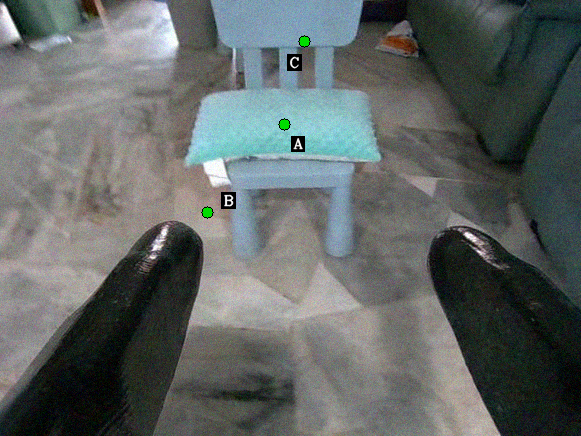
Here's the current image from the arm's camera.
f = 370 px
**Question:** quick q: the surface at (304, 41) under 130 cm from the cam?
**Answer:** yes

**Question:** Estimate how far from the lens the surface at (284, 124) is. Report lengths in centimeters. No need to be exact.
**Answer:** 78

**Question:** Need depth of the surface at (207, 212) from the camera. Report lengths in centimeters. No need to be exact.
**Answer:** 109

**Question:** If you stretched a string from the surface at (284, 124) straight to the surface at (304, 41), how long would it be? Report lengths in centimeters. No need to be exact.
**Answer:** 23

